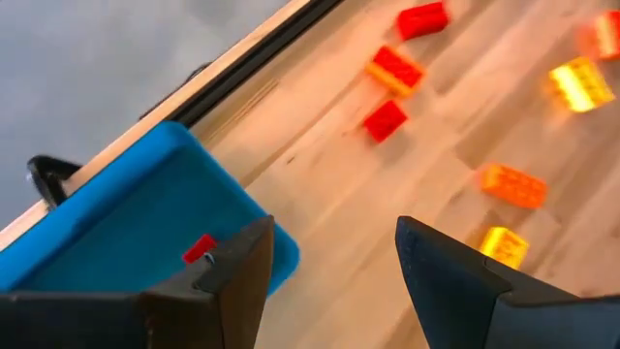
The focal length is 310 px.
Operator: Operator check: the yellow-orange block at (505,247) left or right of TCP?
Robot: Confirmed: right.
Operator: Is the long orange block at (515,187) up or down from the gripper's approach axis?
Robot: The gripper should go down.
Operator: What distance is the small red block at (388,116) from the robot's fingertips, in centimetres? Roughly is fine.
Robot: 28 cm from the fingertips.
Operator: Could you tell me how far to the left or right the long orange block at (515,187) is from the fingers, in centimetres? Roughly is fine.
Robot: 23 cm right, more or less.
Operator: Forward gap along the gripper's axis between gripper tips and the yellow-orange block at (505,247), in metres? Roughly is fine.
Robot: I'd say 0.21 m.
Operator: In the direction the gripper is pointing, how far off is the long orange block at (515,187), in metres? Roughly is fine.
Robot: 0.24 m ahead.
